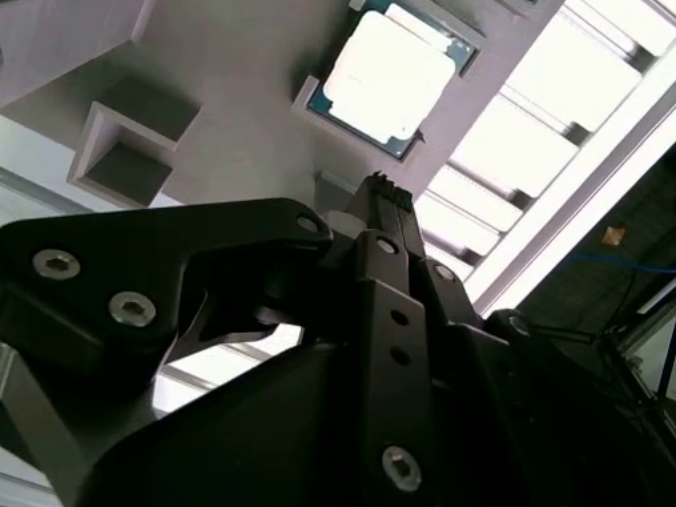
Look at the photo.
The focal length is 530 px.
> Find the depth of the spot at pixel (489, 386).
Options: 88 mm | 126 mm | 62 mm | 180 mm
88 mm
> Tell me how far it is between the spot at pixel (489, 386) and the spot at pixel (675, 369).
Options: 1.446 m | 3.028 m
1.446 m
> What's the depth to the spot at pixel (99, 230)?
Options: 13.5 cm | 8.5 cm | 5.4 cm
8.5 cm
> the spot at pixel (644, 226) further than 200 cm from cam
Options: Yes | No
No
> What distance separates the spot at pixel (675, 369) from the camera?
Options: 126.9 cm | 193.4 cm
126.9 cm
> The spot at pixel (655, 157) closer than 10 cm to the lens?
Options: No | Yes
No
